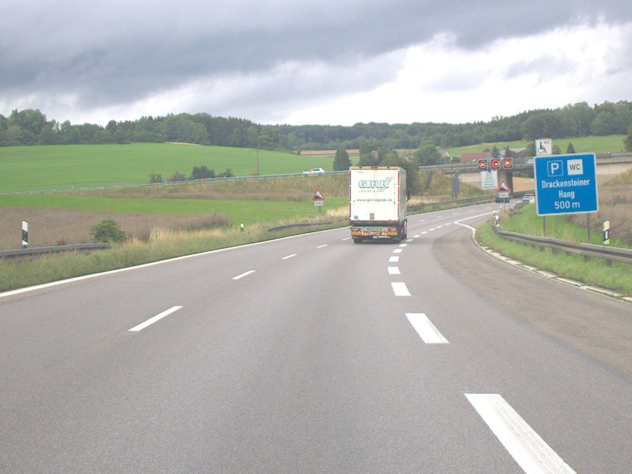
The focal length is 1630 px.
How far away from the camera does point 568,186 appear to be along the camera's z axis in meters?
65.8

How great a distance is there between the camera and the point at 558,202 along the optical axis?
6587 cm

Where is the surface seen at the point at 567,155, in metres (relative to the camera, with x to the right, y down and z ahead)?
(10.19, -3.30, 65.79)

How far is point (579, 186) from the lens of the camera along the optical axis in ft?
216

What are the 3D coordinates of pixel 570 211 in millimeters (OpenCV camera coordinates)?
(10313, -1024, 65918)

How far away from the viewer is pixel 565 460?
10.2 metres

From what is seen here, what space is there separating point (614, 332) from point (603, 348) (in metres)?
2.71

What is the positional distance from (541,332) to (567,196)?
148 feet

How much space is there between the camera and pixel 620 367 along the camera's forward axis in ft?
54.6

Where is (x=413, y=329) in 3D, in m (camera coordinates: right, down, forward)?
(1.31, 1.24, 21.97)

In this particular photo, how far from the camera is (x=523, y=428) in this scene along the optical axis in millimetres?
11891

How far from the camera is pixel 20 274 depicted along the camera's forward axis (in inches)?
1315

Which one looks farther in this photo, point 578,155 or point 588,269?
point 578,155

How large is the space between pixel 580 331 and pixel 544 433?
1020cm

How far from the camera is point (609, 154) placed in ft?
216

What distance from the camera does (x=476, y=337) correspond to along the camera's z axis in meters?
20.5

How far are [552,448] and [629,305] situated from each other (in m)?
16.9

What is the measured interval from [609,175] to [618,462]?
5640 centimetres

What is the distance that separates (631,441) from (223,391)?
4311mm
